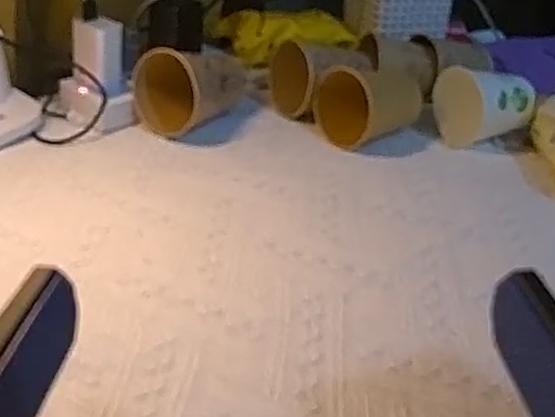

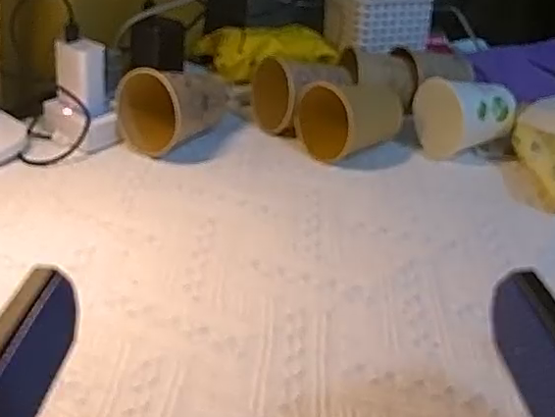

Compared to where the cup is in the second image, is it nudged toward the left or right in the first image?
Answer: right
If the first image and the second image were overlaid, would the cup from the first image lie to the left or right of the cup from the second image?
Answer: right
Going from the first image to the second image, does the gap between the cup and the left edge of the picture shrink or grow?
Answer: shrink
